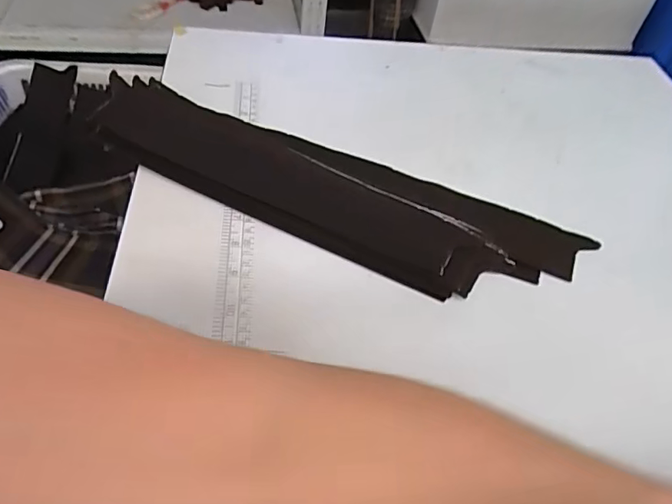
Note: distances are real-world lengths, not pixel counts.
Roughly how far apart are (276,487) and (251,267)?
178mm

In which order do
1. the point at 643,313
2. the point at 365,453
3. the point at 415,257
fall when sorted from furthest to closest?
1. the point at 643,313
2. the point at 415,257
3. the point at 365,453

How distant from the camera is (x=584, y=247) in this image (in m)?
0.39

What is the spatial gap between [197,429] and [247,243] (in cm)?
19.8

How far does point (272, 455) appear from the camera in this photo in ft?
0.57

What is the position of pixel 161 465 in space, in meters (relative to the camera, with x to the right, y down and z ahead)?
(-0.054, 0.067, 0.160)

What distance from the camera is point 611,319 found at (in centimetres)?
36.7

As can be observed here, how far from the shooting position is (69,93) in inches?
26.43

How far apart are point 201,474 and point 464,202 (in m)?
0.29

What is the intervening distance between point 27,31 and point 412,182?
1575 mm

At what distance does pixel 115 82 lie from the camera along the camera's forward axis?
41.2 centimetres

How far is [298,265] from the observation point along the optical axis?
340mm

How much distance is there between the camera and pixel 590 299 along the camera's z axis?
1.204ft

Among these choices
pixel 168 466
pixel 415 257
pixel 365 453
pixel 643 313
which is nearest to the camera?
pixel 168 466

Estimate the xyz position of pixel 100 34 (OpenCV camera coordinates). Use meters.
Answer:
(-0.709, -0.654, 1.545)

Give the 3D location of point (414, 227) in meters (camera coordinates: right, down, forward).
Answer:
(0.054, -0.017, 0.364)

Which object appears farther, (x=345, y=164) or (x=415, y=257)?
(x=345, y=164)

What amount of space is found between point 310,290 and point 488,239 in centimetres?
13.3

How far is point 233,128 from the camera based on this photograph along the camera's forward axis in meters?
0.43

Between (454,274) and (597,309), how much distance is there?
110mm

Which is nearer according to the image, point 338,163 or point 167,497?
point 167,497

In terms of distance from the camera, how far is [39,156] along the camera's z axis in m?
0.71

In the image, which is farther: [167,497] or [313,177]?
[313,177]
